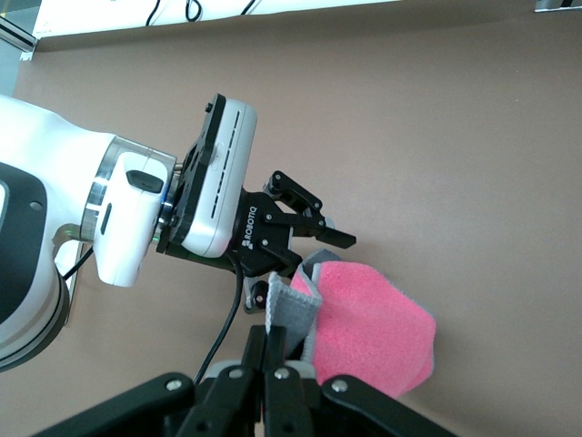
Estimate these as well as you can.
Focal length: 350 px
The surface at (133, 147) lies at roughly 291 mm from the camera.
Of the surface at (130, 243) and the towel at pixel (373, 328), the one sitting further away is the surface at (130, 243).
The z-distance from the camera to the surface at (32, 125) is 264 mm.
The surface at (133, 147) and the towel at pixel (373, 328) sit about 235 mm from each other.
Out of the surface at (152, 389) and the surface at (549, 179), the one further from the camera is the surface at (549, 179).
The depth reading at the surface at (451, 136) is 489 mm.
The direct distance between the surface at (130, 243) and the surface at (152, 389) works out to 187 mm.
